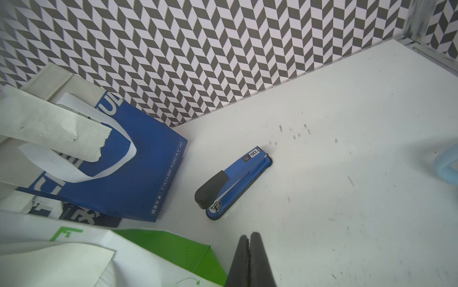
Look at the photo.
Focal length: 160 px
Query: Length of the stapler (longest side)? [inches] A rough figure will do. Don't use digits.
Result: five inches
